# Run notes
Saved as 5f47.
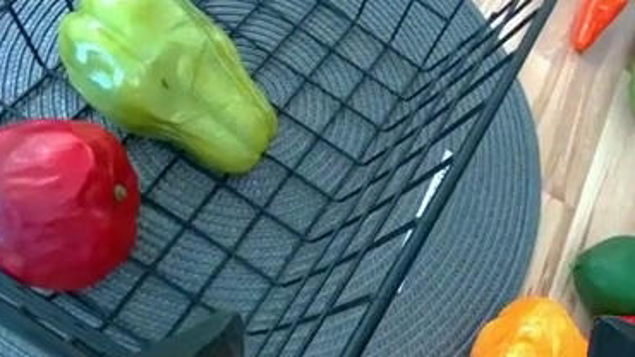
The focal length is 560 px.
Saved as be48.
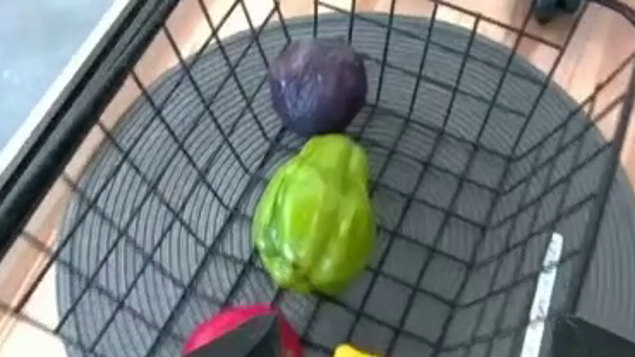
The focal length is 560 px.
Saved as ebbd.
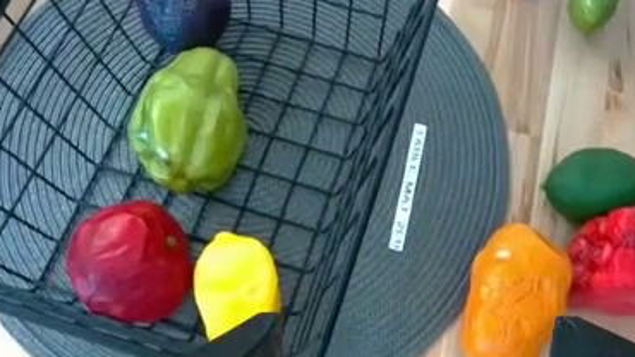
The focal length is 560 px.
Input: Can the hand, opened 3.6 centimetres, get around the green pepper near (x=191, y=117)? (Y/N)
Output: N.
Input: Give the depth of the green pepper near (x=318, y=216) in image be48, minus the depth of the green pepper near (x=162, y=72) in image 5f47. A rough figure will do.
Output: 5 centimetres.
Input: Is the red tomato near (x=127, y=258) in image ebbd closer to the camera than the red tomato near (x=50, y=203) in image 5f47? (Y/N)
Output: N.
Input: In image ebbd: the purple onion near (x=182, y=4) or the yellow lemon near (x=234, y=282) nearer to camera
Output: The yellow lemon.
